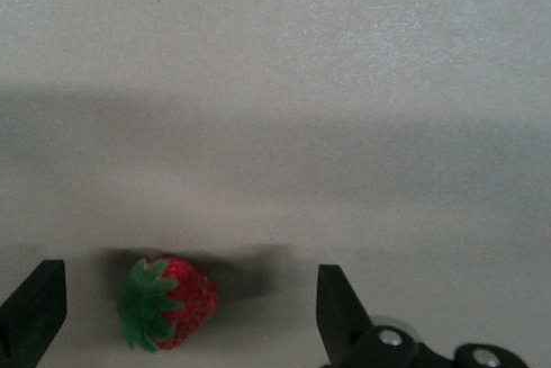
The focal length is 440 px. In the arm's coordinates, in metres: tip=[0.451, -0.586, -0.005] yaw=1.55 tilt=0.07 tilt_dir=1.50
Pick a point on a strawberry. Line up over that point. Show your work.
Strawberry: pixel (166, 298)
Where the gripper would land: (192, 289)
Gap right in the image ≈ -0.009 m
Gap up in the image ≈ 0.004 m
Image right, in the arm's axes = (cos(yaw), sin(yaw)) = (cos(1.55), sin(1.55)) = (0.021, 1.000)
Image up, in the arm's axes = (-sin(yaw), cos(yaw)) = (-1.000, 0.021)
Move = gap right × image right + gap up × image up = -0.009 × (0.021, 1.000) + 0.004 × (-1.000, 0.021) = (-0.004, -0.009) m
Target = tip + move = (0.451, -0.586) + (-0.004, -0.009) = (0.447, -0.595) m
Length of the move = √((-0.004)² + (-0.009)²) = 0.010 m
Lined up before moving (within 0.02 m)? 0.010 < 0.02, so yes
